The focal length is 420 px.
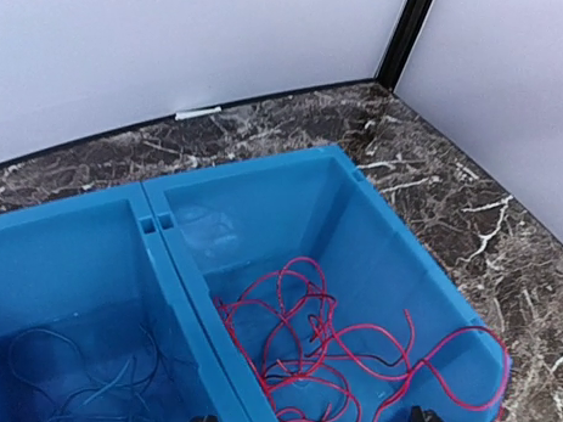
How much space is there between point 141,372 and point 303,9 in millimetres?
480

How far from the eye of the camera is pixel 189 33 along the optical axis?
1.482 ft

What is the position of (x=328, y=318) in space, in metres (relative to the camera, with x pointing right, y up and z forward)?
(0.039, -0.089, 0.338)

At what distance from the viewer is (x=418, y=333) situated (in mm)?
266

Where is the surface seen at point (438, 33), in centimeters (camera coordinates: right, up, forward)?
(26.1, 30.0, 62.6)

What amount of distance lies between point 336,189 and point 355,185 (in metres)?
0.02

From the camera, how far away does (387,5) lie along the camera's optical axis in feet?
2.00

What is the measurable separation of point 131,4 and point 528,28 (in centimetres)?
53.3

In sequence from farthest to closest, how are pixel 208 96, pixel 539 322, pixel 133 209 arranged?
pixel 208 96 > pixel 539 322 > pixel 133 209

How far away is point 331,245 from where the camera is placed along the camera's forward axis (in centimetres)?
33.6

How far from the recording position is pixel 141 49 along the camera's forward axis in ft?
1.41

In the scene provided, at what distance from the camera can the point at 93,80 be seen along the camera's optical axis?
0.42 metres

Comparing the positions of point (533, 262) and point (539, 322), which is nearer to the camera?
point (539, 322)

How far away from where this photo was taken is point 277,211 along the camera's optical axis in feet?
1.06

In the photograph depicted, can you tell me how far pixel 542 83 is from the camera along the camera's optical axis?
0.51 meters

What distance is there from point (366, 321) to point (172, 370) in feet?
0.50

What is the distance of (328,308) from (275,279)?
5.2cm

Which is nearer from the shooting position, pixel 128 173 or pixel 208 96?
pixel 128 173

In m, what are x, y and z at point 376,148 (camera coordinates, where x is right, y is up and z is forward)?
(0.123, 0.081, 0.528)

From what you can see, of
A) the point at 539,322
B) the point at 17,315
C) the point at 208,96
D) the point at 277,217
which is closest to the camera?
the point at 17,315

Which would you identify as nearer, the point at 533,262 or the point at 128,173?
the point at 128,173

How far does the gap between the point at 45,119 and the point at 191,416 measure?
0.35 m

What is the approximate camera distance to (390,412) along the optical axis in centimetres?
28.8
